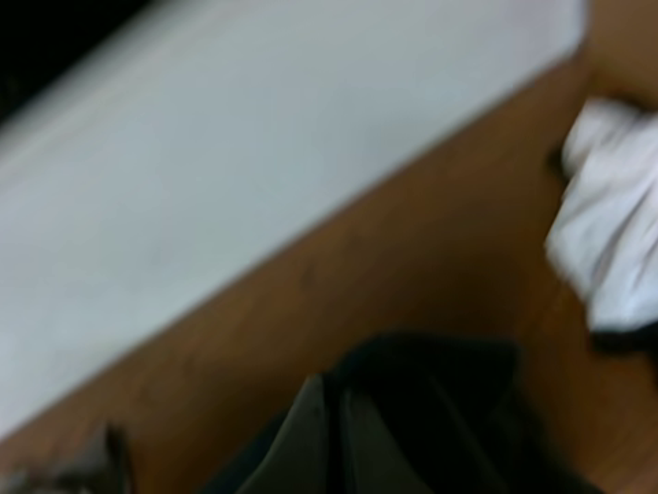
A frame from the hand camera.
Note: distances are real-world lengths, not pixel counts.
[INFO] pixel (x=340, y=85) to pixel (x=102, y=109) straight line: 29.1 cm
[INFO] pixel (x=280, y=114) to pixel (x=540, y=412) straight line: 46.9 cm
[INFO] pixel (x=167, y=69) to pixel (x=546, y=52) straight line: 55.8 cm
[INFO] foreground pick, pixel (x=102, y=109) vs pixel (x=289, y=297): Pixel (x=102, y=109)
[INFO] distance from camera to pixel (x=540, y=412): 47.0 cm
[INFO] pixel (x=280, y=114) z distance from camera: 58.6 cm
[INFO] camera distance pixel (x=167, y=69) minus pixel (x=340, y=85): -9.1 cm
